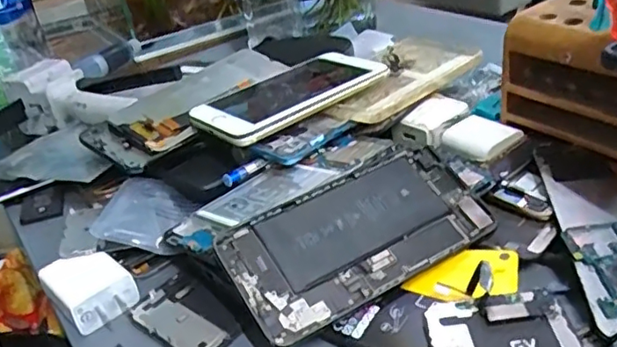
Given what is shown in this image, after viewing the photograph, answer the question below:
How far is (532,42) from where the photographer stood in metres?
0.38

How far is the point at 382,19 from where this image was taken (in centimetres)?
69.7

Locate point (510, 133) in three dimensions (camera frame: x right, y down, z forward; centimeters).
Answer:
(14.3, -2.8, 42.2)

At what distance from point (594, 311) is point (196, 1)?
2.236 feet

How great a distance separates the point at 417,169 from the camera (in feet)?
1.22

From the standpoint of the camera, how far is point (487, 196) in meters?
0.37

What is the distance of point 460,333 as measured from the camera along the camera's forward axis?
0.946 ft

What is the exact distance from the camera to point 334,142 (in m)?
0.44

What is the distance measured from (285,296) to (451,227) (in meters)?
0.11

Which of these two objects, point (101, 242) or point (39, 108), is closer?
point (101, 242)

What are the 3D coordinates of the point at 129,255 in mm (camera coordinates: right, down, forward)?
(-116, 53, 382)

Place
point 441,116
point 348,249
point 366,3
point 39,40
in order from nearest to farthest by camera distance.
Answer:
point 348,249 → point 441,116 → point 366,3 → point 39,40

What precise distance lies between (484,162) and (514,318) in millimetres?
138

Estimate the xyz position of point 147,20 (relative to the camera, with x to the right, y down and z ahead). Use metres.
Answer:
(-0.203, -0.193, 0.742)

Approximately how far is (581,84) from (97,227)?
33.5 cm

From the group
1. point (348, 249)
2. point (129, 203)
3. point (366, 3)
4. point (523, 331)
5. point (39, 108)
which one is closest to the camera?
point (523, 331)

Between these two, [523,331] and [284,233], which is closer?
[523,331]

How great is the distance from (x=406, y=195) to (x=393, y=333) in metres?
0.09

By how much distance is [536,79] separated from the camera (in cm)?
41.8

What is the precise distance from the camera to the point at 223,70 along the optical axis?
515mm

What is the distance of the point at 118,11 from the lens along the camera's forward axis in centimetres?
84.7

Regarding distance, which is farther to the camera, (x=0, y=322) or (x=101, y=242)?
(x=0, y=322)

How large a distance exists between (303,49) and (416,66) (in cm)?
12.4
